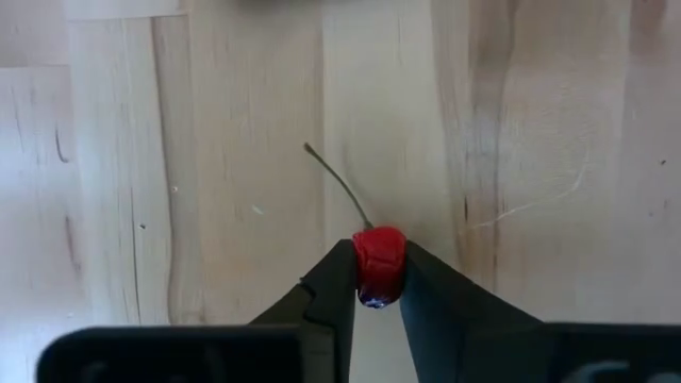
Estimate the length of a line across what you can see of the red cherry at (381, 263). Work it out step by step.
Actual span ≈ 2.2 cm
Edges: (378, 227), (386, 304)
Span in the image = √((386 − 378)² + (304 − 227)²) = 77 px
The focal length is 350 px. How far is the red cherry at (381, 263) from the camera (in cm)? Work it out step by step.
Depth = focal length × actual span ÷ span in the image = 350 × 2.2 ÷ 77 = 10.0 cm
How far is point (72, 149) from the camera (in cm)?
12.3
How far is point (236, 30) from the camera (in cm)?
11.1
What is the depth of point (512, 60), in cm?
10.2
